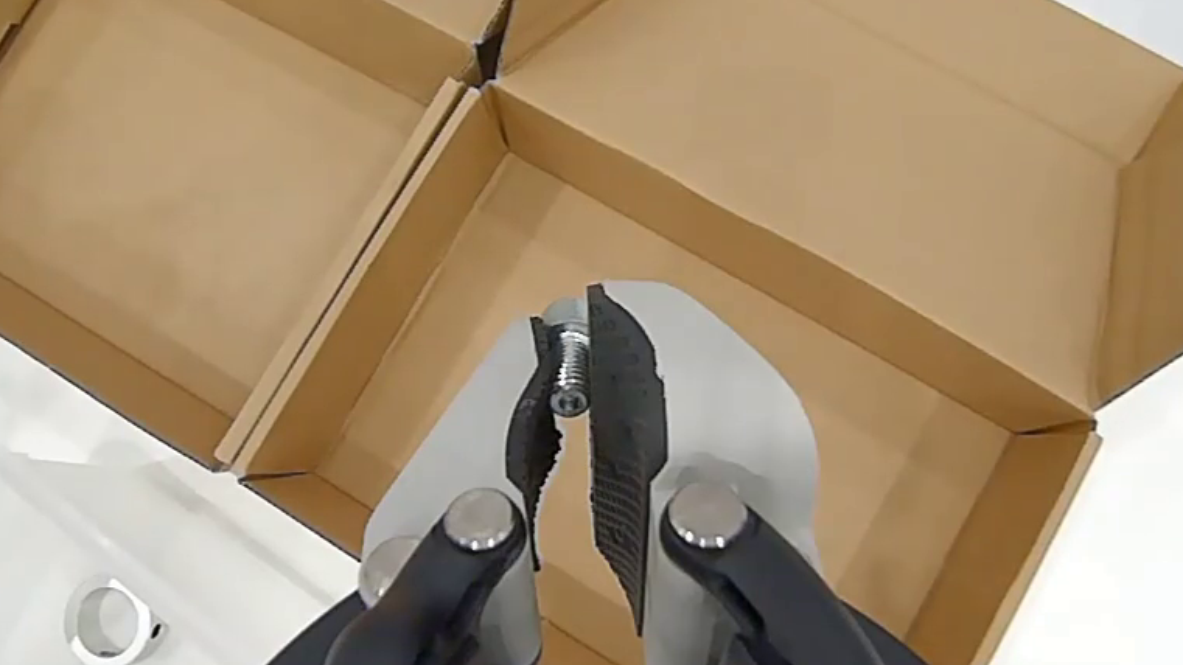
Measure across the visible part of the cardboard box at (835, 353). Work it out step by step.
Actual size ~ 32.2 cm
Opposite edges: (453, 114), (1068, 499)
Size in pixels = sqrt((1068 - 453)**2 + (499 - 114)**2) = 726 px
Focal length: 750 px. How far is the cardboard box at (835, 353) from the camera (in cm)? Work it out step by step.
Depth = focal length * actual size / size in pixels = 750 * 32.2 / 726 = 33.3 cm
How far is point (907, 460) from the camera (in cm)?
37.3
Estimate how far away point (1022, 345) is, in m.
0.32
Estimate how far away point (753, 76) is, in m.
0.39
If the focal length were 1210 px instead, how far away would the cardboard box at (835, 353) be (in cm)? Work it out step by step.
Depth = focal length * actual size / size in pixels = 1210 * 32.2 / 726 = 53.7 cm
